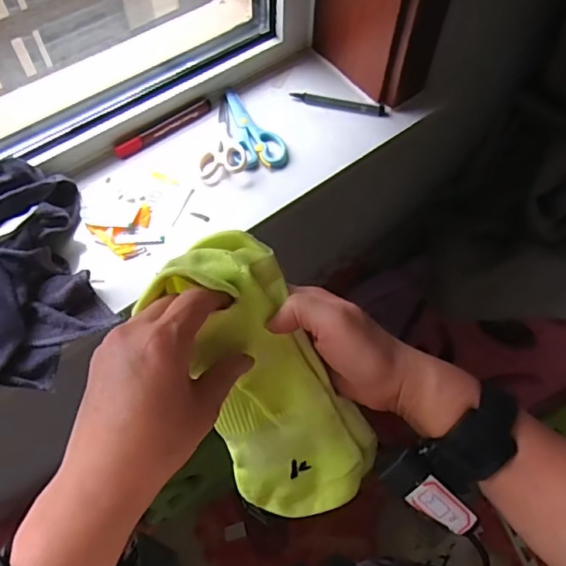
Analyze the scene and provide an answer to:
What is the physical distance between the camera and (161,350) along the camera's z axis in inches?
11.06

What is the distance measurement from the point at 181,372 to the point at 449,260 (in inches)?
31.39

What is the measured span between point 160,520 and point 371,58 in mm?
1089

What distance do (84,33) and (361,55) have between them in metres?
0.857

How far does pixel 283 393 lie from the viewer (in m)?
0.374

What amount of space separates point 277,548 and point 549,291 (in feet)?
2.931

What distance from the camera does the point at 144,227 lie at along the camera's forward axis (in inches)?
21.33

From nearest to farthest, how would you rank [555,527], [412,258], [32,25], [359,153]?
[555,527] → [359,153] → [412,258] → [32,25]

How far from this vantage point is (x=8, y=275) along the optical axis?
47.4 centimetres

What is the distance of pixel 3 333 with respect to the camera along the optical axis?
463 millimetres

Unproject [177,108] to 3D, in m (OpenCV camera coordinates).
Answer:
(-0.126, -0.208, 0.618)

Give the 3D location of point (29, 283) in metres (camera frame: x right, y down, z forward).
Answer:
(-0.237, 0.000, 0.482)

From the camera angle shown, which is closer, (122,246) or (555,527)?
(555,527)

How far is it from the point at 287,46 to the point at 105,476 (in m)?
0.570

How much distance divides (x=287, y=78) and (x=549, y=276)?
0.594 m

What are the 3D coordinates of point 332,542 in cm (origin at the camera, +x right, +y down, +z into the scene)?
(12.2, 64.5, 128.5)

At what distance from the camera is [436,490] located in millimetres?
344

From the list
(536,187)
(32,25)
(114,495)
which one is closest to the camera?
(114,495)

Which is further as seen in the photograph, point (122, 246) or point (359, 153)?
point (359, 153)

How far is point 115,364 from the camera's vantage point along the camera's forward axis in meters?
0.283

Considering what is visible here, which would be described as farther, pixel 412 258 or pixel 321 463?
pixel 412 258

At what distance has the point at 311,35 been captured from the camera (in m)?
0.658

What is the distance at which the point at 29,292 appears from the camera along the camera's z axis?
1.584ft
